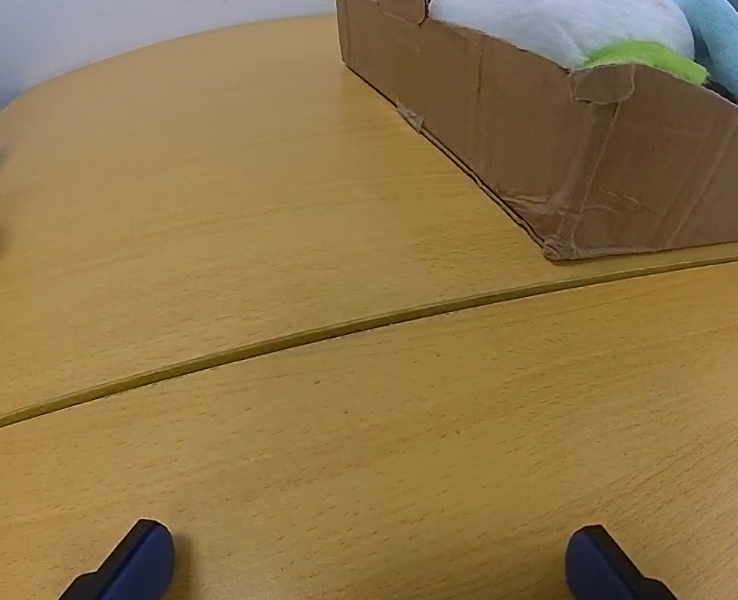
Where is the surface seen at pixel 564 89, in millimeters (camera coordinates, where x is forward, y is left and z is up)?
(146, -68, 79)

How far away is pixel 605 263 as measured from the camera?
194 millimetres

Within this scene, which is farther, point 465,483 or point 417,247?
point 417,247

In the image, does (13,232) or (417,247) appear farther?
(13,232)

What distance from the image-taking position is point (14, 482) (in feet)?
0.366

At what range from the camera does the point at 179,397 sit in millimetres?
139

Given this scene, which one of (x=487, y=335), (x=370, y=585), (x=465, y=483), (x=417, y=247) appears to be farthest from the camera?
(x=417, y=247)

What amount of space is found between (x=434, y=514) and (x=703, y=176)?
7.50 inches

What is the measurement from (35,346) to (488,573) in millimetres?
183

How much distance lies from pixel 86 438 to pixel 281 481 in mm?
68

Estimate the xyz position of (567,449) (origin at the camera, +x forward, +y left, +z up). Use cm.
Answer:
(12.9, -6.2, -4.4)

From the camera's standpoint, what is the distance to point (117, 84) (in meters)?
0.415

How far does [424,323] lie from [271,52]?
418mm

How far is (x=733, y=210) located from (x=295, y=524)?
264mm

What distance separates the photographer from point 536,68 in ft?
0.507

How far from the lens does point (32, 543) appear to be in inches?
3.85

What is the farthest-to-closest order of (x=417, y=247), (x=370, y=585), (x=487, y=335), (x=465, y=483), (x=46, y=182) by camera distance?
(x=46, y=182)
(x=417, y=247)
(x=487, y=335)
(x=465, y=483)
(x=370, y=585)

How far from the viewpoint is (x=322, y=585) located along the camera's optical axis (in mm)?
99

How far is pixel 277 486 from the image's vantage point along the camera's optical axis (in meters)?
0.119

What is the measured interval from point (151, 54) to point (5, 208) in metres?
0.396

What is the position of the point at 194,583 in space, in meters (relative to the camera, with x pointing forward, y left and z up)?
(0.097, 0.046, -0.071)

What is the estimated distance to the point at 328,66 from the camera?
39.3 centimetres

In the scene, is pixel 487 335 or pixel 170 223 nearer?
pixel 487 335
